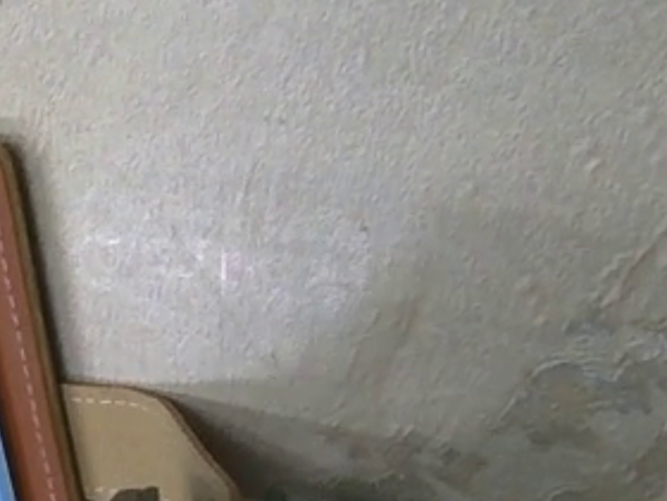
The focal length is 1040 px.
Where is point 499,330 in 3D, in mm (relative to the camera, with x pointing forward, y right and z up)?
(139, 21, -11)

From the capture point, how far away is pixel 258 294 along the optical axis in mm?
151

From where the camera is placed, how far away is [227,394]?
0.517 ft

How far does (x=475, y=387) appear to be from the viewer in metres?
0.14

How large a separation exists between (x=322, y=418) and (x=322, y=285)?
0.068 feet

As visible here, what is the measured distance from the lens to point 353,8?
0.442 feet

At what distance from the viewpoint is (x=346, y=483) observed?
0.506 ft

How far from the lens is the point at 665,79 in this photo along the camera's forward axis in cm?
12.4

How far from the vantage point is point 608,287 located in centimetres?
13.3

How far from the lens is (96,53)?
150 mm

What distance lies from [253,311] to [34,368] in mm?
41

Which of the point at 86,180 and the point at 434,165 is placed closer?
the point at 434,165

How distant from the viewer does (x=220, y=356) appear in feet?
0.51

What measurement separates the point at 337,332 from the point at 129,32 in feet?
0.17

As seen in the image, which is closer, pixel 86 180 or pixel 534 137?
pixel 534 137

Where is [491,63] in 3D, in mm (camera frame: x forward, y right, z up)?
(130, 19, 22)

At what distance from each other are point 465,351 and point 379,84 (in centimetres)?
3.7

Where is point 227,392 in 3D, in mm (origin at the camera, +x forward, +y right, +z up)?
(158, -17, -22)
